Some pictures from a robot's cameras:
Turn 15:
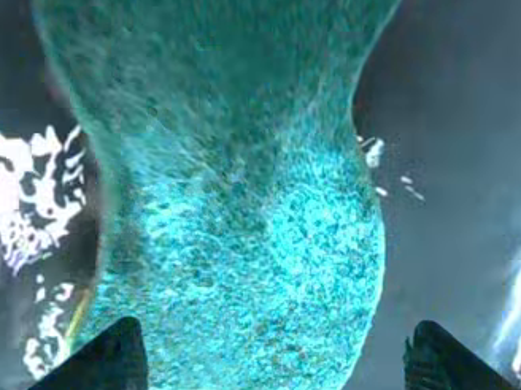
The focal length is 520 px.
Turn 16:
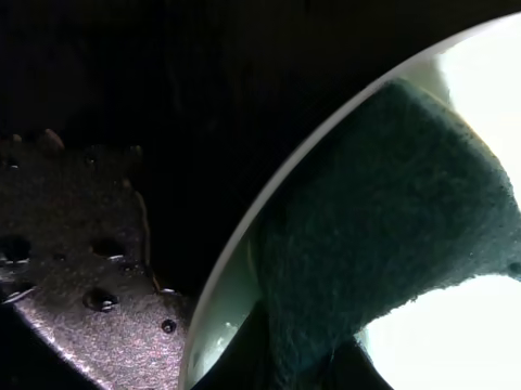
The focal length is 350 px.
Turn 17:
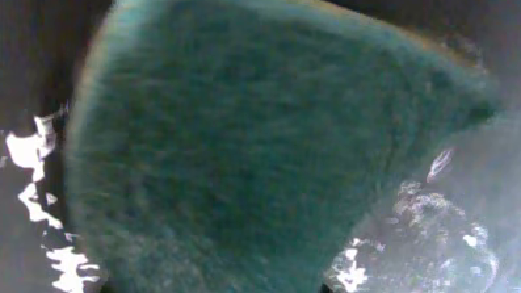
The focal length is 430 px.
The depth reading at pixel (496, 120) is 9.1 cm.
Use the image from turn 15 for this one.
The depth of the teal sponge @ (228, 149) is 12.0 cm.
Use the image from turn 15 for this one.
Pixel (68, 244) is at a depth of 12.7 cm.
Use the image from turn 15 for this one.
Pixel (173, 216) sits 12.5 cm from the camera.
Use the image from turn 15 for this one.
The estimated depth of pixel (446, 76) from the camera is 11.9 cm.
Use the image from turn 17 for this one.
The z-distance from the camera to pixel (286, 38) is 7.1 cm.
